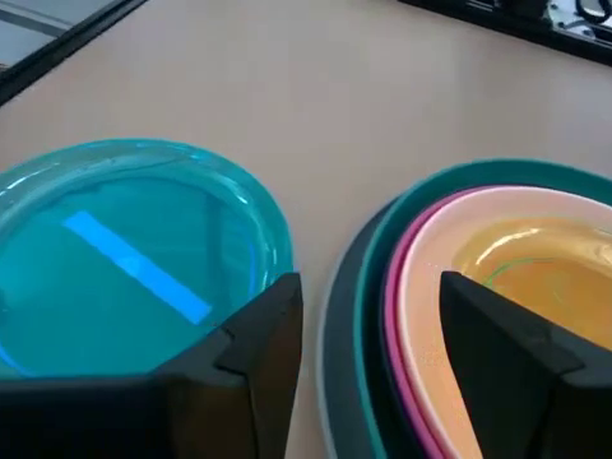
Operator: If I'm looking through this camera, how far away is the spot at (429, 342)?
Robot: 15.5 centimetres
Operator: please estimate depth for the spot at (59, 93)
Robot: 28.1 centimetres
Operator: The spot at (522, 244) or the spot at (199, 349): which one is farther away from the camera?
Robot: The spot at (522, 244)
